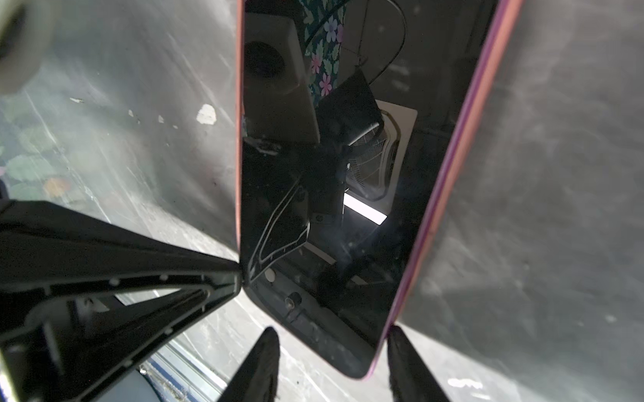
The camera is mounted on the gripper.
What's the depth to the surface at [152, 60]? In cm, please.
12.3
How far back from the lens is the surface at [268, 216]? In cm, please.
11.2
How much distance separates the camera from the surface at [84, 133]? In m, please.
0.185
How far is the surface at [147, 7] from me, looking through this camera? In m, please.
0.113
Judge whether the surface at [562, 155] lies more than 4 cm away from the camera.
Yes
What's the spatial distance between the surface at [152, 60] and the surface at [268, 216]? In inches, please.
3.6
